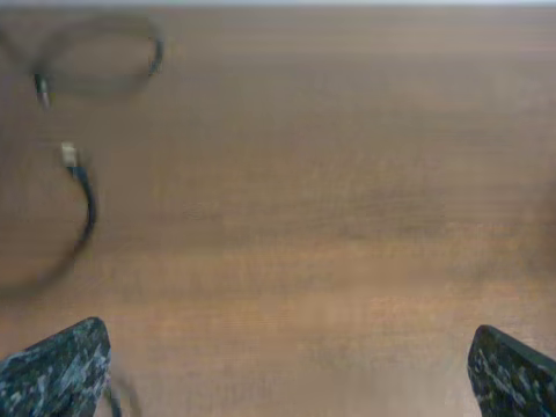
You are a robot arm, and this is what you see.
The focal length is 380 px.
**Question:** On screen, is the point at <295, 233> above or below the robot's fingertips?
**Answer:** above

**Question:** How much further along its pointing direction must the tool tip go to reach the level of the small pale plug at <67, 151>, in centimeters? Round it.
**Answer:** about 31 centimeters

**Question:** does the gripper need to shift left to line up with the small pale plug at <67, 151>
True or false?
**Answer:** true

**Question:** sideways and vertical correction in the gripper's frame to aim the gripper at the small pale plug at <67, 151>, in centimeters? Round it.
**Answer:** left 24 centimeters, then down 5 centimeters

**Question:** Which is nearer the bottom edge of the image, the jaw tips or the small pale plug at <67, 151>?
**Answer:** the jaw tips

